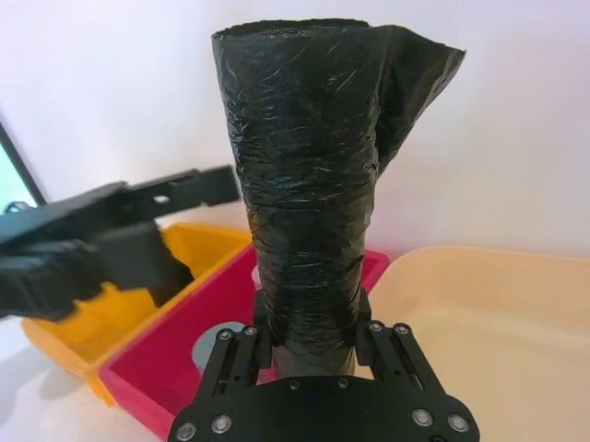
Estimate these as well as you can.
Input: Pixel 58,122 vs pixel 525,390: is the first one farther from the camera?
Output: Yes.
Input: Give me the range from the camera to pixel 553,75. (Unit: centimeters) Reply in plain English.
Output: About 25.9 cm.
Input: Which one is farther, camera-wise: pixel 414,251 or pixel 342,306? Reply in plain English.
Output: Pixel 414,251, by depth.
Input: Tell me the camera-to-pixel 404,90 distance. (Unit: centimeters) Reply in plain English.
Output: 10.1 cm from the camera.
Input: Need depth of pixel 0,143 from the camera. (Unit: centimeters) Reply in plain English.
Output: I'd estimate 81.5 cm.
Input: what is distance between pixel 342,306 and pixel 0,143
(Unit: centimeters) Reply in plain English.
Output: It comes to 98.8 cm.
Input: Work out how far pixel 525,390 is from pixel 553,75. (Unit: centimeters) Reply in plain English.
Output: About 24.5 cm.
